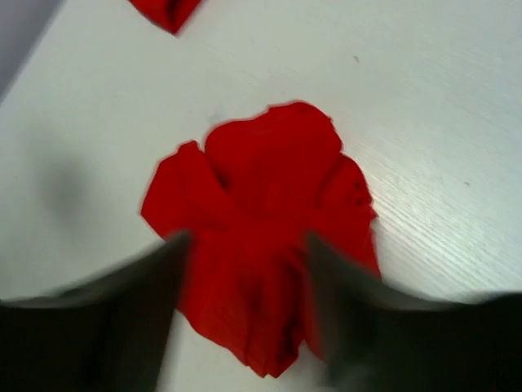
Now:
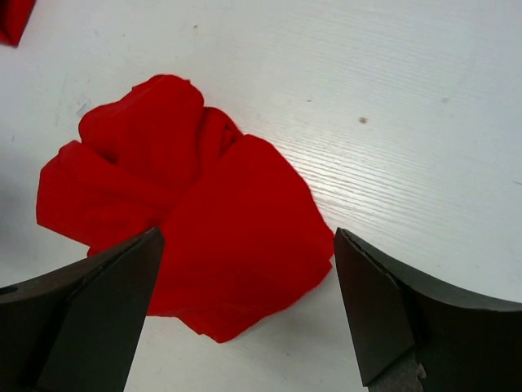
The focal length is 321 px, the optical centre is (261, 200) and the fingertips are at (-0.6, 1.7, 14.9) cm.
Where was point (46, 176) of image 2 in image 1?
[161, 171]
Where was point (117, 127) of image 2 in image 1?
[243, 155]
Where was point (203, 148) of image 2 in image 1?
[324, 202]
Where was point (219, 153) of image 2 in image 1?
[341, 212]
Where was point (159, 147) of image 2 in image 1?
[278, 187]
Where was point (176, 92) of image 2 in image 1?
[316, 132]
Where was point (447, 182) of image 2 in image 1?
out of view
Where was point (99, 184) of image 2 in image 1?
[205, 203]
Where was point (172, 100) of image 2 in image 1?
[309, 140]
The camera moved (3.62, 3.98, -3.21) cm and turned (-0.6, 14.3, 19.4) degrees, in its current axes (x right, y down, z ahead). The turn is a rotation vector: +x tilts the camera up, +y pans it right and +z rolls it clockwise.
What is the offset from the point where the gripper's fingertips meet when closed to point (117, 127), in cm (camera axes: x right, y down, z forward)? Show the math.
Same point in image 1: (243, 155)
Lens distortion: small
Without the rotation = (243, 155) rotated by (0.6, -14.3, -19.4) degrees = (146, 172)
Shift in y = 172 − 127 = 45 px
Pixels from centre = 172 − 200 = -28 px
Depth = (focal length × move down − pixels from centre × move ahead) / shift = (321 × 3.98 − (-28) × (-3.21)) / 45 = (1277.58 − 89.88) / 45 = 1187.7 / 45 = 26.4 cm
Right of the camera ≈ -12.0 cm
Down from the camera ≈ -6.1 cm
From the fingertips = (right, down, depth) − fingertips = (-12.0, -6.1, 26.4) − (-0.6, 1.7, 14.9) = (-11.4, -7.8, 11.5) cm
Is that point where the fingertips would close? no
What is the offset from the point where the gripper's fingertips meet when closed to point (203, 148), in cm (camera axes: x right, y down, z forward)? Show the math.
Same point in image 1: (324, 202)
Lens distortion: small
Without the rotation = (324, 202) rotated by (0.6, -14.3, -19.4) degrees = (241, 191)
Shift in y = 191 − 148 = 43 px
Pixels from centre = 191 − 200 = -9 px
Depth = (focal length × move down − pixels from centre × move ahead) / shift = (321 × 3.98 − (-9) × (-3.21)) / 43 = (1277.58 − 28.89) / 43 = 1248.69 / 43 = 29.0 cm
Right of the camera = (x − centre x) × depth / focal length = (203 − 261) × 29.0 / 321 = -5.2 cm
Down from the camera = (y − centre y) × depth / focal length = (148 − 200) × 29.0 / 321 = -4.7 cm
From the fingertips = (right, down, depth) − fingertips = (-5.2, -4.7, 29.0) − (-0.6, 1.7, 14.9) = (-4.6, -6.4, 14.1) cm
Is that point where the fingertips would close? no
